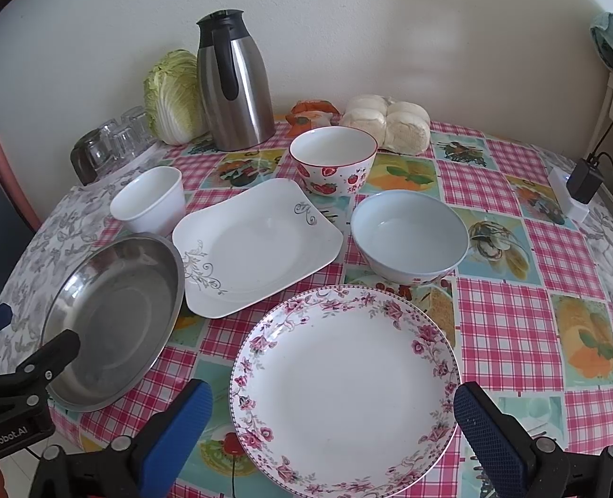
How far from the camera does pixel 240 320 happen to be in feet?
0.901

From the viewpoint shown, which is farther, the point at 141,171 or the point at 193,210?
the point at 141,171

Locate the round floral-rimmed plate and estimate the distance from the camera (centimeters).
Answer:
[347, 396], 20.9 centimeters

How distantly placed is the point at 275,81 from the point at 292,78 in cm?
4.1

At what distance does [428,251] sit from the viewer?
27.3cm

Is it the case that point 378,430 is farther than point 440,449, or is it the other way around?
point 378,430

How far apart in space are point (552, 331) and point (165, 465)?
34.6cm

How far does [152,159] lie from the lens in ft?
1.875

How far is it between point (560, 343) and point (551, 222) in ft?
0.678

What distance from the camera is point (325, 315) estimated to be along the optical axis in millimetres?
257

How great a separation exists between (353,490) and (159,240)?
0.329 m

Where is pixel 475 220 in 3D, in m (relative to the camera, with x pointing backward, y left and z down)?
(-0.336, -0.220, -0.046)

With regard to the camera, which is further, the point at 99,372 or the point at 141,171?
the point at 141,171

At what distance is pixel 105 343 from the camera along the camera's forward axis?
27.1 centimetres

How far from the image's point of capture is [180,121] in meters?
0.517

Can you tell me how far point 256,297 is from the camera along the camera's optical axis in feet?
0.867

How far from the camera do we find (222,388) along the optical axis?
228 mm

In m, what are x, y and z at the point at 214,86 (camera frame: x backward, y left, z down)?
(-0.436, 0.162, -0.290)
